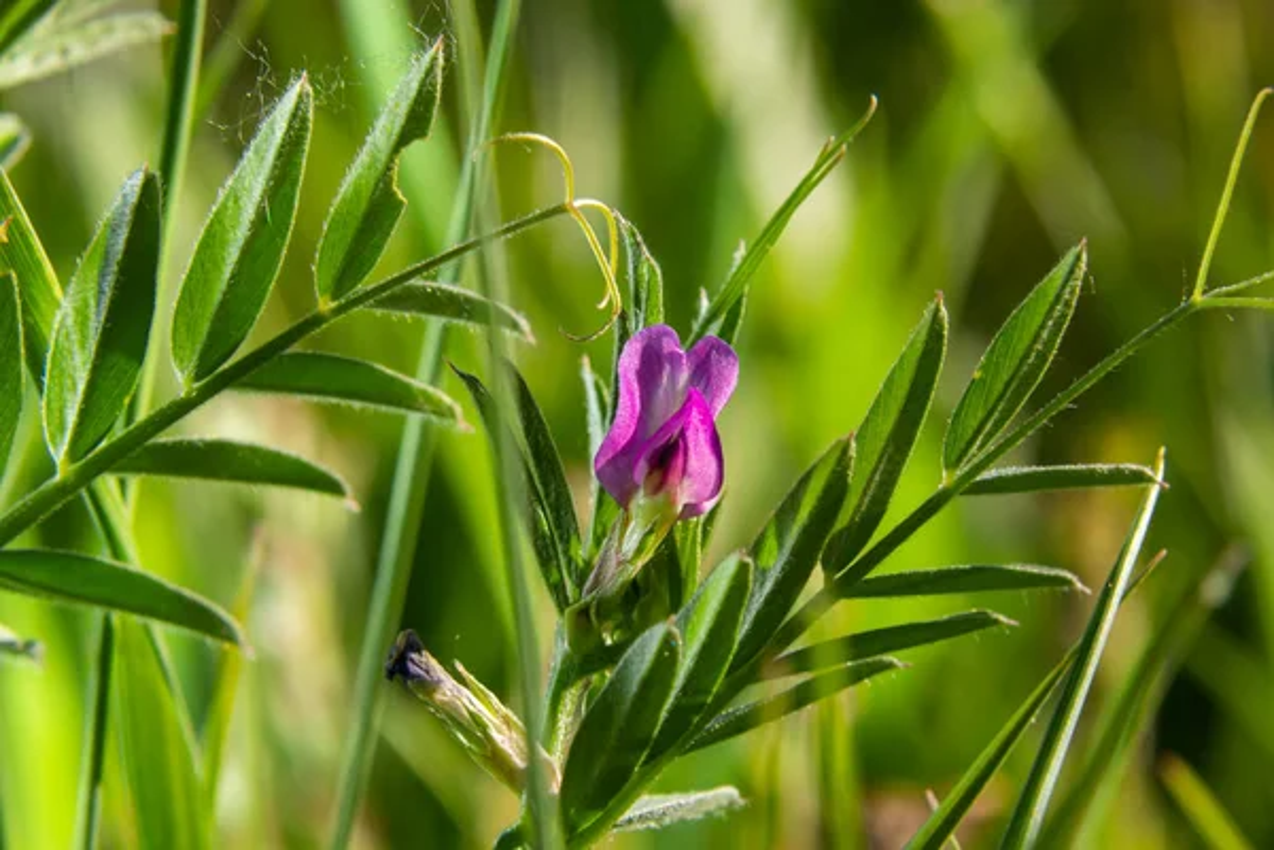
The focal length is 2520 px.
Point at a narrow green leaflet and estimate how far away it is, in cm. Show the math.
Location: (243, 241)
Opposite edges: (187, 383), (306, 81)
Apparent span = √((306 − 187)² + (383 − 81)²) = 325 px
Actual span ≈ 2.3 cm
Depth = focal length × actual span / apparent span = 2520 × 2.3 / 325 = 17.8 cm
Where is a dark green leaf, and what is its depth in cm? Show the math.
Location: (1077, 683)
Opposite edges: (1018, 844), (1162, 453)
Apparent span = √((1162 − 1018)² + (844 − 453)²) = 417 px
Actual span ≈ 3.0 cm
Depth = focal length × actual span / apparent span = 2520 × 3.0 / 417 = 18.1 cm
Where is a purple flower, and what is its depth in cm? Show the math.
Location: (667, 421)
Opposite edges: (655, 498), (676, 332)
Apparent span = √((676 − 655)² + (498 − 332)²) = 167 px
Actual span ≈ 1.2 cm
Depth = focal length × actual span / apparent span = 2520 × 1.2 / 167 = 18.1 cm
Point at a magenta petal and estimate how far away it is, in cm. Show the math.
Location: (642, 406)
Opposite edges: (610, 494), (667, 326)
Apparent span = √((667 − 610)² + (494 − 326)²) = 177 px
Actual span ≈ 1.2 cm
Depth = focal length × actual span / apparent span = 2520 × 1.2 / 177 = 17.1 cm
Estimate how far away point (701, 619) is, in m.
0.167
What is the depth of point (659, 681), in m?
0.164
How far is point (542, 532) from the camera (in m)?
0.180
